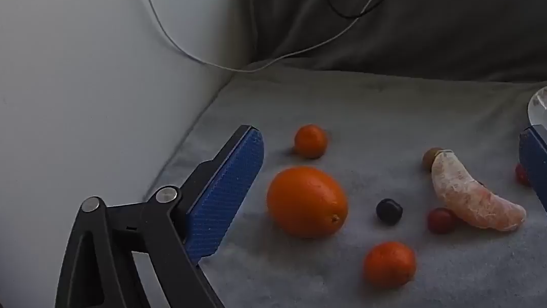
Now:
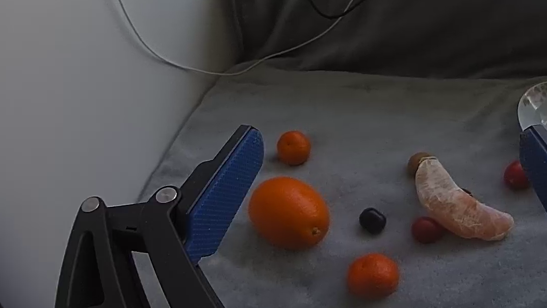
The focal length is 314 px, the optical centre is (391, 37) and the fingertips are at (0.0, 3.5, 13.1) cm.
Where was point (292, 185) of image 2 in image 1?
[312, 174]
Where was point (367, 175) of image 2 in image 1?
[382, 170]
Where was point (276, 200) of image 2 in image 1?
[294, 188]
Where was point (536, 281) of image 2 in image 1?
out of view
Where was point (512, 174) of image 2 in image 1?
[523, 169]
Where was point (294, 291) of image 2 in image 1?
[310, 281]
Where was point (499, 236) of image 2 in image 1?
[512, 226]
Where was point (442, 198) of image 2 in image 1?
[458, 189]
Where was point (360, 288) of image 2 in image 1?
[376, 277]
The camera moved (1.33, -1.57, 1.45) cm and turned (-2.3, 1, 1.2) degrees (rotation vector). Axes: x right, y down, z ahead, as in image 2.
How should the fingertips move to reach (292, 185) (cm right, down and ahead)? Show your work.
In image 1: (312, 174)
Lens distortion: too large to triangulate
Depth by eye ≈ 22.8 cm
Right of the camera ≈ -8.1 cm
Down from the camera ≈ 12.1 cm
From the fingertips = (right, down, depth) − fingertips = (-8.1, 12.1, 22.8) − (0.0, 3.5, 13.1) = (-8.1, 8.6, 9.7) cm
Between the fingers? no
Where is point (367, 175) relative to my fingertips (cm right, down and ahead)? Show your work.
In image 1: (382, 170)
Lens distortion: too large to triangulate
Depth by eye ≈ 30.2 cm
Right of the camera ≈ -2.5 cm
Down from the camera ≈ 14.3 cm
From the fingertips = (right, down, depth) − fingertips = (-2.5, 14.3, 30.2) − (0.0, 3.5, 13.1) = (-2.5, 10.8, 17.1) cm
Between the fingers? no
